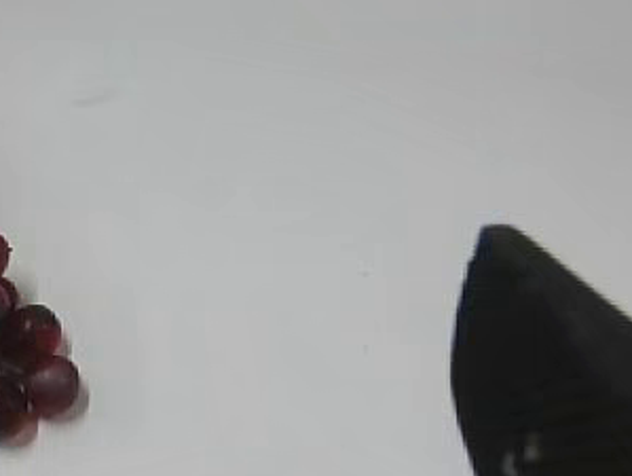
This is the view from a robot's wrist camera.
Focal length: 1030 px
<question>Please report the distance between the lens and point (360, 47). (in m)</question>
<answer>Around 0.427 m</answer>
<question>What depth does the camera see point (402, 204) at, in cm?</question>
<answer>Around 39.2 cm</answer>
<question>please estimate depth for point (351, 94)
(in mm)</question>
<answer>Around 414 mm</answer>
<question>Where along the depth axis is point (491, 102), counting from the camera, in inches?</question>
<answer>Around 16.6 in</answer>
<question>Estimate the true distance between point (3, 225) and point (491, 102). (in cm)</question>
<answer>Around 19.7 cm</answer>
